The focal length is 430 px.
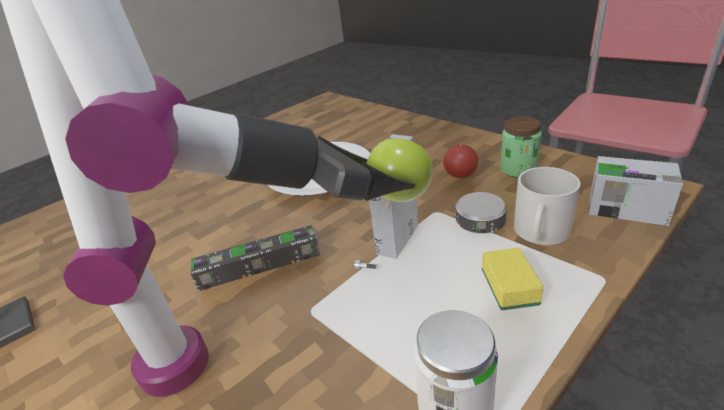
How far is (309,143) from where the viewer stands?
37.4 cm

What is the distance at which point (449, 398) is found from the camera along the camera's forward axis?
0.400m

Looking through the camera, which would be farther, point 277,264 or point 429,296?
point 277,264

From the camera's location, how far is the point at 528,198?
654mm

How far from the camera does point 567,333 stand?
0.536 metres

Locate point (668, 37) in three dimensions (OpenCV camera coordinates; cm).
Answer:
(110.5, -60.4, 153.9)

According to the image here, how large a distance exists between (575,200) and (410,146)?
13.82 inches

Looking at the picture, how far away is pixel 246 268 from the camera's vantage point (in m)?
0.692

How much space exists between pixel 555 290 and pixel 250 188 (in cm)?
64.6

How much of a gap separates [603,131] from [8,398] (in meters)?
1.701

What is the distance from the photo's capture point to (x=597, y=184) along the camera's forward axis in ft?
2.285

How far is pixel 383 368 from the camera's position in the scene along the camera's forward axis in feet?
1.726

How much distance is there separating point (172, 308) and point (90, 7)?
48.8 centimetres

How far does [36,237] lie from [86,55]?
2.590 feet

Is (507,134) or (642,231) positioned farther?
(507,134)

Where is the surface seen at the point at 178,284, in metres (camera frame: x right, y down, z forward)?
(-0.303, 0.131, 0.707)

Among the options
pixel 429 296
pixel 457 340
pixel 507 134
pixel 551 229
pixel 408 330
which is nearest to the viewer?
pixel 457 340

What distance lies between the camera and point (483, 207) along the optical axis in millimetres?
721

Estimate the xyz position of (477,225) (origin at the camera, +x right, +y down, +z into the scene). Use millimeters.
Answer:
(191, 33, 705)

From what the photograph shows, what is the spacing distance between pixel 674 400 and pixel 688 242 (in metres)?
0.752

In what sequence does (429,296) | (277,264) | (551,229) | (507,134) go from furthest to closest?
(507,134) > (277,264) > (551,229) > (429,296)

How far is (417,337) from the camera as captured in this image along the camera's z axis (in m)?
0.417

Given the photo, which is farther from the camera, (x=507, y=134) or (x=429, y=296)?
(x=507, y=134)
